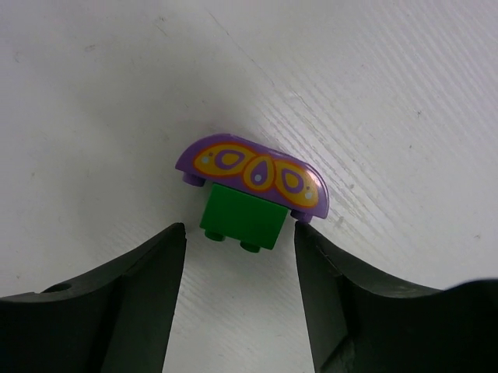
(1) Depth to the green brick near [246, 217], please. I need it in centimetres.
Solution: 13.4 centimetres
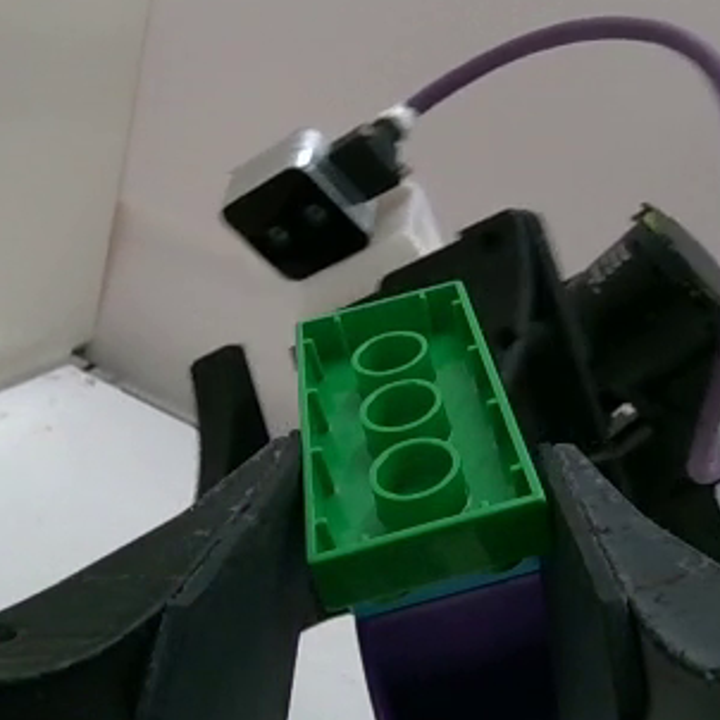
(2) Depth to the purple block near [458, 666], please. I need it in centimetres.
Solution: 14.9 centimetres
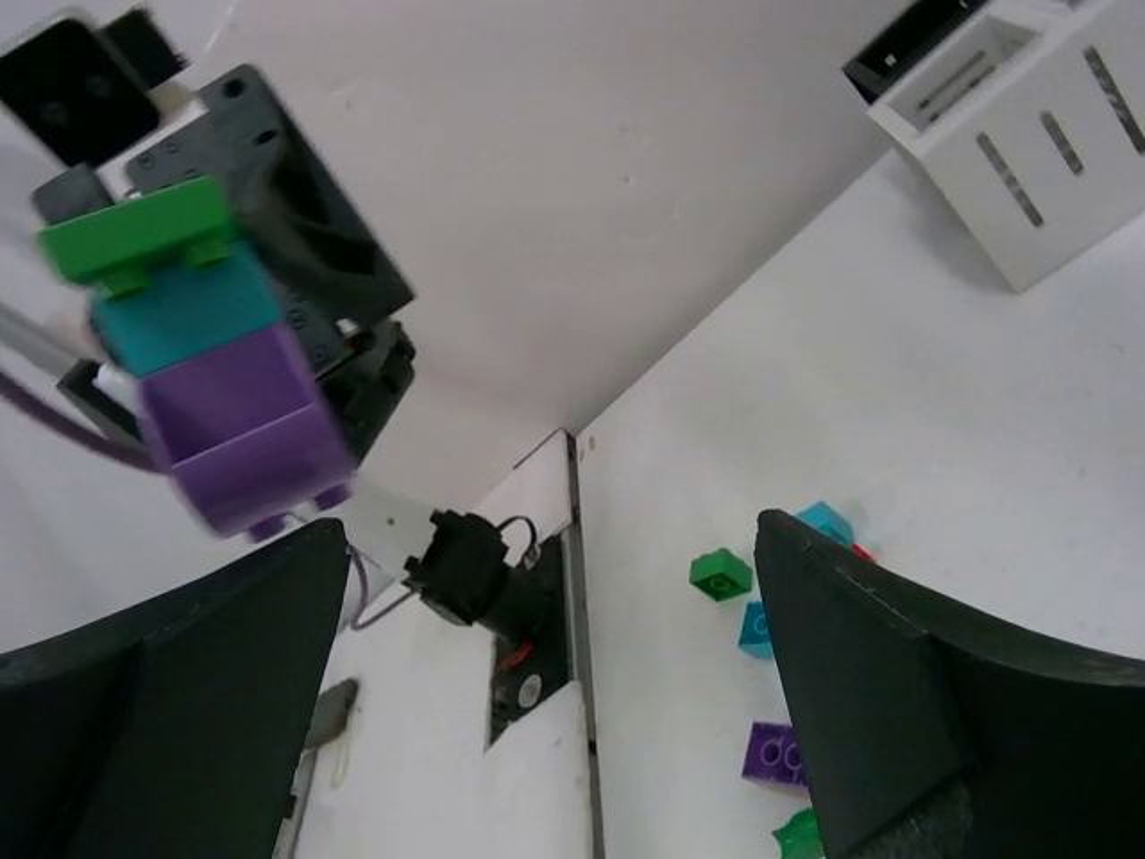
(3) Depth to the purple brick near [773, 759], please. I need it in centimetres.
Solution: 38.6 centimetres
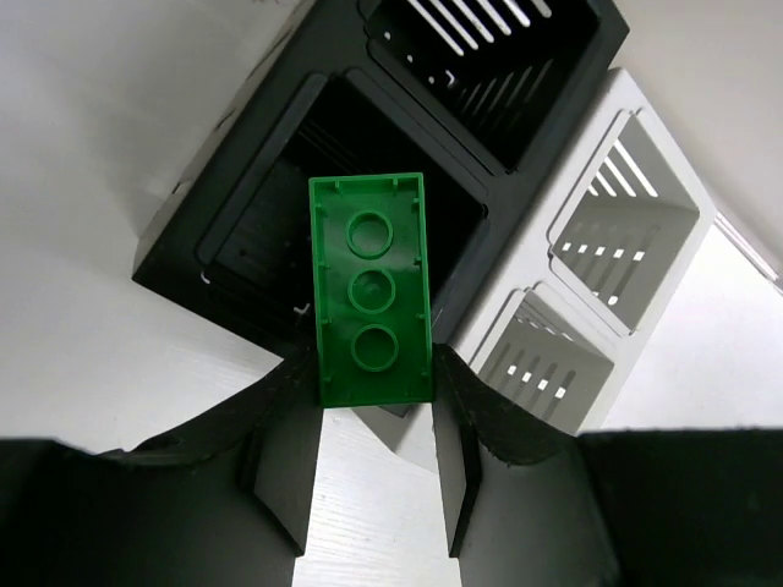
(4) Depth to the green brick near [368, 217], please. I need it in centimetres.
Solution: 13.6 centimetres
